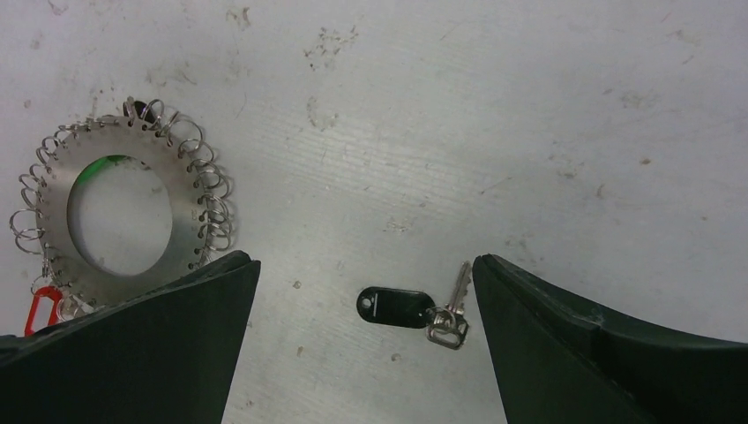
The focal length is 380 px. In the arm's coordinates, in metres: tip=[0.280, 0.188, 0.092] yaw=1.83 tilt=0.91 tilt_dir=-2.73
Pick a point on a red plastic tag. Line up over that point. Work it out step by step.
Red plastic tag: pixel (48, 291)
Going straight down, the gripper lands at: (394, 244)
Offset right in the image ≈ -0.264 m
Offset up in the image ≈ -0.040 m
Image right, in the arm's axes = (cos(yaw), sin(yaw)) = (cos(1.83), sin(1.83)) = (-0.256, 0.967)
Image up, in the arm's axes = (-sin(yaw), cos(yaw)) = (-0.967, -0.256)
Move = offset right × image right + offset up × image up = -0.264 × (-0.256, 0.967) + (-0.040) × (-0.967, -0.256) = (0.106, -0.245) m
Goal = tip + move = (0.280, 0.188) + (0.106, -0.245) = (0.386, -0.057) m
Length of the move = √(0.106² + (-0.245)²) = 0.267 m
Lined up before moving (within 0.02 m)? 0.267 ≥ 0.02, so no
